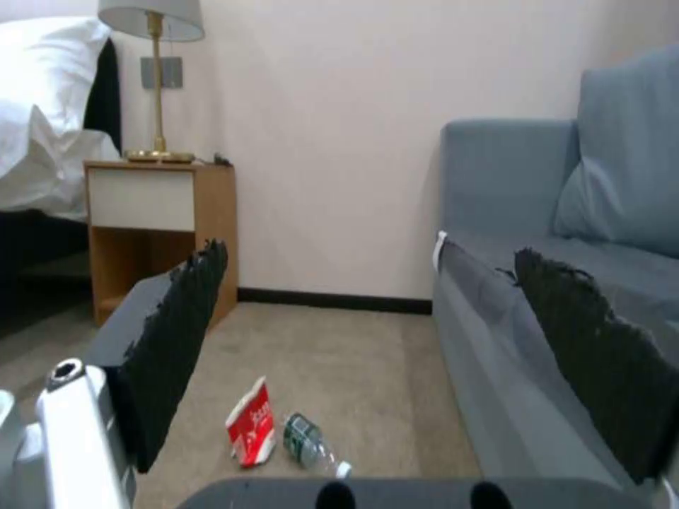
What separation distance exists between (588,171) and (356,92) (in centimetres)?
81.3

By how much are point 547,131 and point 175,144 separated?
1431 mm

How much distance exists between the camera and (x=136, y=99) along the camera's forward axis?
4.737 feet

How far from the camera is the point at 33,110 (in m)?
0.921

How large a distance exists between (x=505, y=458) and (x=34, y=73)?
1612 mm

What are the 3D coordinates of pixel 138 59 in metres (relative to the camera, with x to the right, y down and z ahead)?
(-0.840, -0.616, 1.423)

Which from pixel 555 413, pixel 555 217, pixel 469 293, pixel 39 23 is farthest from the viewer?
pixel 39 23

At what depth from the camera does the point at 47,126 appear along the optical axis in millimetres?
977

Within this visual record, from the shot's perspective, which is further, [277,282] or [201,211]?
[277,282]

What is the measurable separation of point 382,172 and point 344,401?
742 millimetres

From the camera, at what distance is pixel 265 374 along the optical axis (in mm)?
994

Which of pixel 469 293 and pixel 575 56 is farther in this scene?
pixel 575 56

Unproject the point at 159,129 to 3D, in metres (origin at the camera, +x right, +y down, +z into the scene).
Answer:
(-0.657, -0.349, 1.245)

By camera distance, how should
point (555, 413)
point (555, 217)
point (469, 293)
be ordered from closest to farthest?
1. point (555, 413)
2. point (469, 293)
3. point (555, 217)

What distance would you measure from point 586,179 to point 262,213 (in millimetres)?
1152

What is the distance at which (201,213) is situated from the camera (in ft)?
3.837

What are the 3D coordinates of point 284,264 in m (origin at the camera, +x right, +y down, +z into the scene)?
(-0.236, 0.026, 1.468)

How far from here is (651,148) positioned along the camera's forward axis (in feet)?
2.786

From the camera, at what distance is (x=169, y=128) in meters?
1.455

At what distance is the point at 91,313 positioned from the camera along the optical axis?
1.311 meters

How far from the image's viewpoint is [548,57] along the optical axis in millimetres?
1258

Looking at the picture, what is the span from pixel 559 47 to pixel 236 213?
1.327 m

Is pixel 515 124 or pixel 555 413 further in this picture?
pixel 515 124
